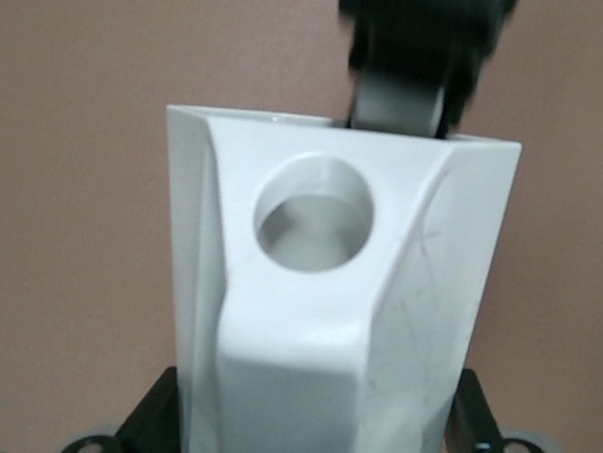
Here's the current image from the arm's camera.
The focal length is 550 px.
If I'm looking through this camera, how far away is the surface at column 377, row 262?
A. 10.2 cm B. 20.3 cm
A. 10.2 cm

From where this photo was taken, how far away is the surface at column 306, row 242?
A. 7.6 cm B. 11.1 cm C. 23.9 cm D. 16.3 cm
B. 11.1 cm

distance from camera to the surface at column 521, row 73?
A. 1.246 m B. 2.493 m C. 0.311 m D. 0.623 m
D. 0.623 m

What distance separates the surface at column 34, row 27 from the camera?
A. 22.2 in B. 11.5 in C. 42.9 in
A. 22.2 in

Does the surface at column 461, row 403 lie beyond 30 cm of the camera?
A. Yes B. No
B. No

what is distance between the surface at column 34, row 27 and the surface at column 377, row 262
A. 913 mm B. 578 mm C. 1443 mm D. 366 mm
B. 578 mm

